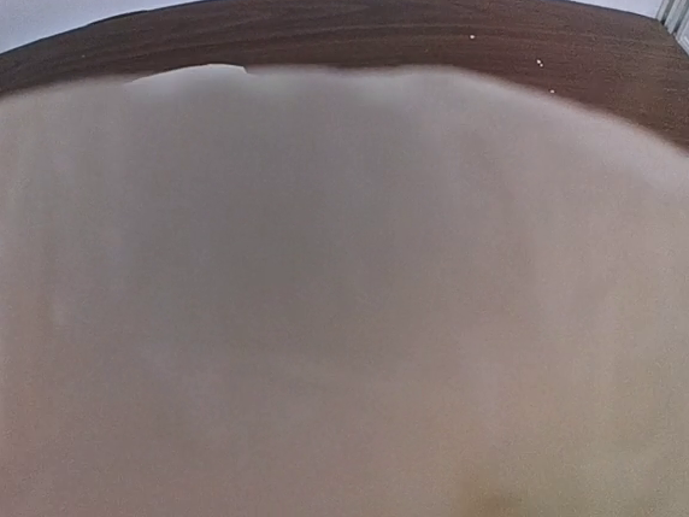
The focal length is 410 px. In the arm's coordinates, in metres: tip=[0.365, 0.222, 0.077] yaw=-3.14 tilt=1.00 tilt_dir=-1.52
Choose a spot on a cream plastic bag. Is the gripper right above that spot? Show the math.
Cream plastic bag: pixel (404, 293)
Going straight down, the gripper lands at: (351, 452)
Gap right in the image ~ 0.026 m
Gap up in the image ~ 0.071 m
Image right, in the arm's axes = (cos(yaw), sin(yaw)) = (cos(-3.14), sin(-3.14)) = (-1.000, -0.002)
Image up, in the arm's axes = (-sin(yaw), cos(yaw)) = (0.002, -1.000)
Move = gap right * image right + gap up * image up = 0.026 * (-1.000, -0.002) + 0.071 * (0.002, -1.000) = (-0.026, -0.071) m
Goal = tip + move = (0.365, 0.222) + (-0.026, -0.071) = (0.339, 0.151) m
Length of the move = sqrt((-0.026)**2 + (-0.071)**2) = 0.076 m
Lined up (within 0.02 m)? 0.076 >= 0.02, so no
